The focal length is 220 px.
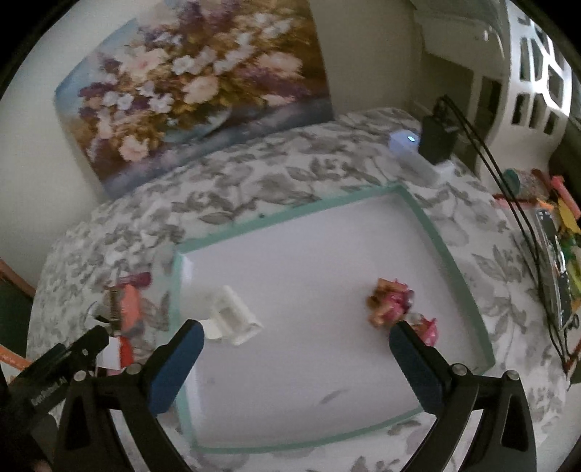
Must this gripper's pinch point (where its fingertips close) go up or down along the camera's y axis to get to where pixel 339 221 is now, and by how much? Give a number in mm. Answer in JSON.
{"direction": "up", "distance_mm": 78}

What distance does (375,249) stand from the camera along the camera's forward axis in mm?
236

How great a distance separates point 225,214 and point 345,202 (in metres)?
0.169

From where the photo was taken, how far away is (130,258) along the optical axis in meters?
0.310

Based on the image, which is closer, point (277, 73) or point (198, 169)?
point (277, 73)

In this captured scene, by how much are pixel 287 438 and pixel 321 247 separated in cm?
20.4

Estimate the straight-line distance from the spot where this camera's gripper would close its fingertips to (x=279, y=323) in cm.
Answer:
9.1

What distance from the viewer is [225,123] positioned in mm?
383

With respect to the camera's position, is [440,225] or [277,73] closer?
[440,225]

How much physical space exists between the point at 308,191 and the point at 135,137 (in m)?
0.409

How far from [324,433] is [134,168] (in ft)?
1.972

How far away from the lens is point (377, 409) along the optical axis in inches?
6.10

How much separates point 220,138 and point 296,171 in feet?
0.683

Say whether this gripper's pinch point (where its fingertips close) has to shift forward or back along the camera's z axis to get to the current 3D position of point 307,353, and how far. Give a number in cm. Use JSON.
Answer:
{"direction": "forward", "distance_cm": 6.5}

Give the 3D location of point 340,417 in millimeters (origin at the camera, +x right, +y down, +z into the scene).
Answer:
(41, 143, 158)

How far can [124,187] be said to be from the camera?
1.406ft

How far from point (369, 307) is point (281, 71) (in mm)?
426

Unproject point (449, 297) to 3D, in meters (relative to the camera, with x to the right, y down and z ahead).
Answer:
(0.161, 0.044, 0.189)

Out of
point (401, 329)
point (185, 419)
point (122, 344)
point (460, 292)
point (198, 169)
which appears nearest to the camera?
point (401, 329)

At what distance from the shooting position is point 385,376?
16.9 centimetres

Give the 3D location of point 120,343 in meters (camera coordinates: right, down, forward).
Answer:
(-0.228, 0.115, 0.210)

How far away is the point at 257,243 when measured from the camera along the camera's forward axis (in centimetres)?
26.8

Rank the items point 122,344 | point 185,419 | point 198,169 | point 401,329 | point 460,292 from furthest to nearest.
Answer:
point 198,169 → point 122,344 → point 460,292 → point 185,419 → point 401,329

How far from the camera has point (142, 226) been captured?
34.6cm

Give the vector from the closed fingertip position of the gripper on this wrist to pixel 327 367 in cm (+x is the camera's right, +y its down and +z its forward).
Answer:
(2.9, 6.5, 5.5)

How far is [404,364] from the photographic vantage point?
84mm

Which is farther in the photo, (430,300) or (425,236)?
(425,236)
